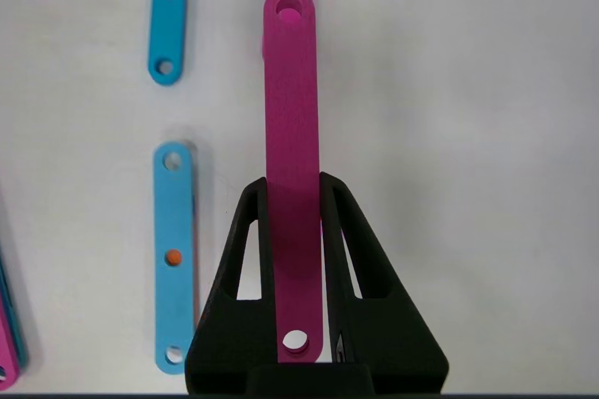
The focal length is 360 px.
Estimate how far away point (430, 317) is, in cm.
18.9
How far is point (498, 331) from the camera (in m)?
0.187
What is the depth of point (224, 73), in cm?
19.8
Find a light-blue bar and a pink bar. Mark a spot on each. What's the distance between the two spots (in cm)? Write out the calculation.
Light-blue bar: at (173, 257), depth: about 18.9 cm
Pink bar: at (292, 111), depth: about 13.5 cm
Gap in the image plane: about 8.6 cm
Depth gap = 18.9 - 13.5 = 5.4 cm
Distance = sqrt(gap in the image plane^2 + depth gap^2) = sqrt(8.6^2 + 5.4^2) = 10.2 cm
